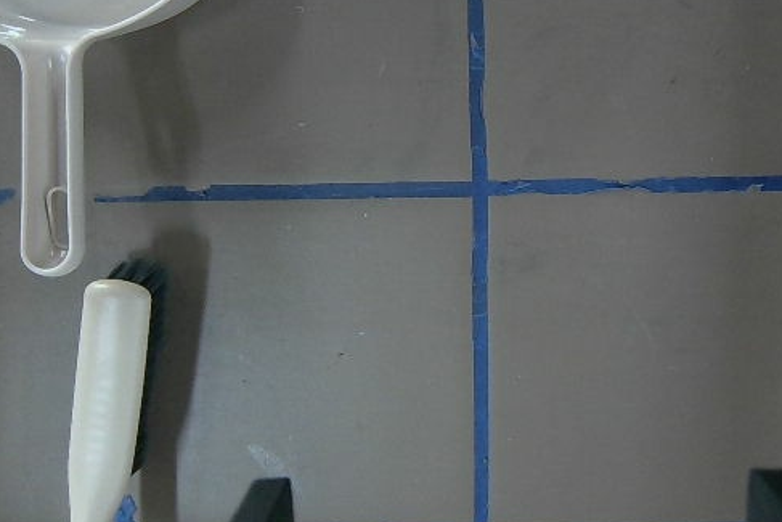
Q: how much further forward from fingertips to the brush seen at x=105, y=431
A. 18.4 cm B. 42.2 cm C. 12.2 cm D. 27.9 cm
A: D
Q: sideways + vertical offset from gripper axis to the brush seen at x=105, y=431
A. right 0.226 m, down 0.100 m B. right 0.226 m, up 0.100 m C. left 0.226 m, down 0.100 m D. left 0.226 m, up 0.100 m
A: C
